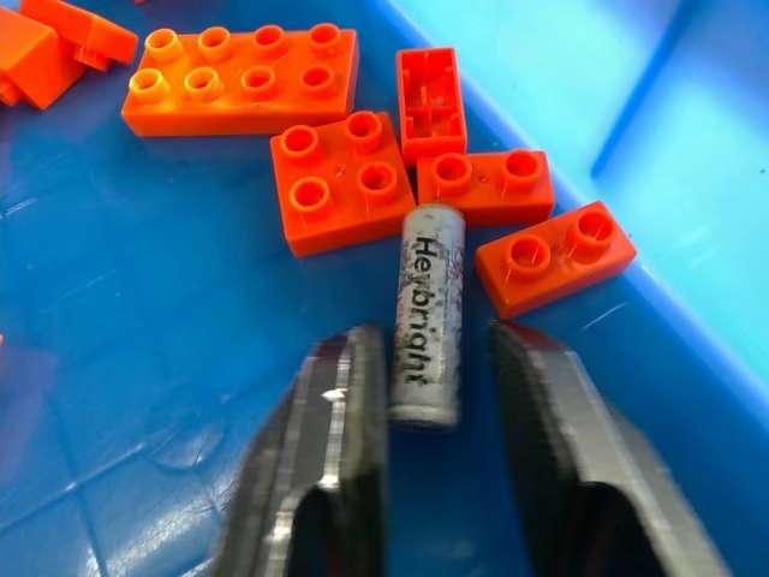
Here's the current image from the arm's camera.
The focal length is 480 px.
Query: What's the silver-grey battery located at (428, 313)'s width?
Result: ~0.013 meters
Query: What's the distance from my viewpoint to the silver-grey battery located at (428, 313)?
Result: ~0.092 meters
